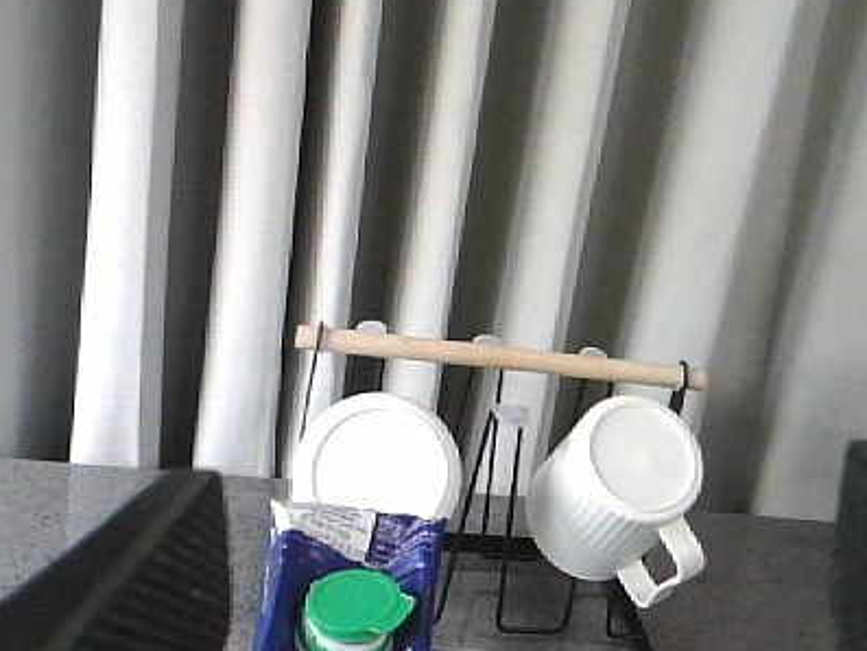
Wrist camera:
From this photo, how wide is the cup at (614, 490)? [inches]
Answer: ~4.1in.
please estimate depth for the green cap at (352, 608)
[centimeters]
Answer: ~34.9cm.
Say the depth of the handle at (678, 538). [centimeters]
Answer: ~58.9cm.
